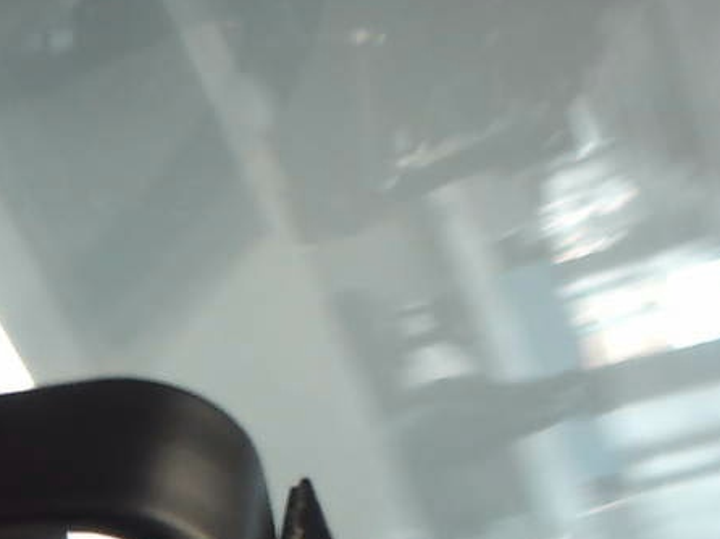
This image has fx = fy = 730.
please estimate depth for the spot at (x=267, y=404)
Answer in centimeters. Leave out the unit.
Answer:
36.2
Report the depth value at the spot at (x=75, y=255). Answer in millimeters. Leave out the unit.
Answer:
345
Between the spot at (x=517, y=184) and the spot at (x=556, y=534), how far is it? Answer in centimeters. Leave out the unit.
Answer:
17.9
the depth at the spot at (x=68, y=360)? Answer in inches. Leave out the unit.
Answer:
14.3
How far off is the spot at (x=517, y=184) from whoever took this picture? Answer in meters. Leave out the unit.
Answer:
0.316
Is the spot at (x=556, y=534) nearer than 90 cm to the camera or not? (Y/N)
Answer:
Y
